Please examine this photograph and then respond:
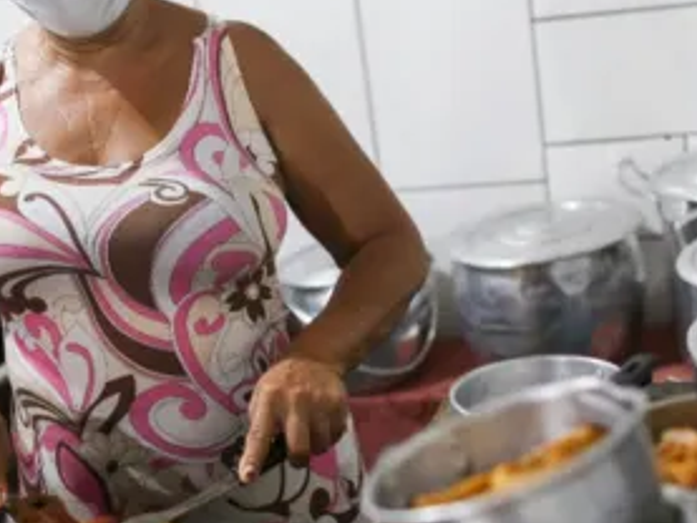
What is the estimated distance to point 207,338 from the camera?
1.50 m

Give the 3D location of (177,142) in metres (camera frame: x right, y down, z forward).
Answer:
(-0.21, -0.14, 1.48)

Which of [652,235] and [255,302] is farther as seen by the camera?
[652,235]

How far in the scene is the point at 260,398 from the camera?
4.10ft

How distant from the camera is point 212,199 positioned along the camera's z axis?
1.47 m

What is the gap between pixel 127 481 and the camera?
154 centimetres

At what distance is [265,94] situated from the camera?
5.07 ft

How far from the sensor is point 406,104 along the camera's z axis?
253cm

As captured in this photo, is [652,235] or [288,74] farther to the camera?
[652,235]

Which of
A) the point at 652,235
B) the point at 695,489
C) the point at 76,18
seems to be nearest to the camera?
the point at 695,489

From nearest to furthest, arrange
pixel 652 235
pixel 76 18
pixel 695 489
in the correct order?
1. pixel 695 489
2. pixel 76 18
3. pixel 652 235

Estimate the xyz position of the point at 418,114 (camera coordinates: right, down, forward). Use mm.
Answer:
(147, -305, 2531)

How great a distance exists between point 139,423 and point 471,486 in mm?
939

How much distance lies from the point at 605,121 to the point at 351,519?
1169mm

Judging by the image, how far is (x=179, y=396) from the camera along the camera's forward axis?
59.3 inches

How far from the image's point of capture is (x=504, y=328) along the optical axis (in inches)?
84.3

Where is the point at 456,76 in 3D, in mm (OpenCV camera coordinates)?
(222, -377, 2485)

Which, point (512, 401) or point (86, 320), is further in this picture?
point (86, 320)

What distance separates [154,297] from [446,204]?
117 centimetres

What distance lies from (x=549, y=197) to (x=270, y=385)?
1367 millimetres

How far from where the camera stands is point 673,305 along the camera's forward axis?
2378 millimetres

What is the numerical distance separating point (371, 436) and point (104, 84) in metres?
1.00

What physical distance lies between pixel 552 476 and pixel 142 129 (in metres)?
1.02
